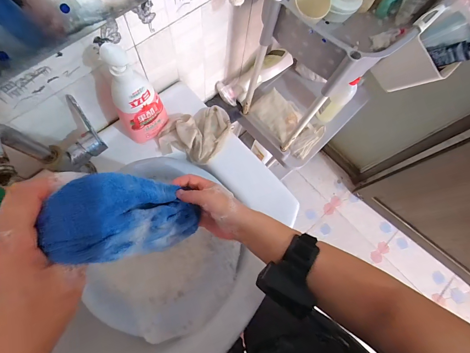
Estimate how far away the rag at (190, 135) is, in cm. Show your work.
Endpoints: (159, 133), (230, 133)
Real span: about 14.9 cm
Apparent span = 230 - 159 = 71 px
Focal length: about 260 px
Depth = focal length * real span / apparent span = 260 * 14.9 / 71 = 54.6 cm
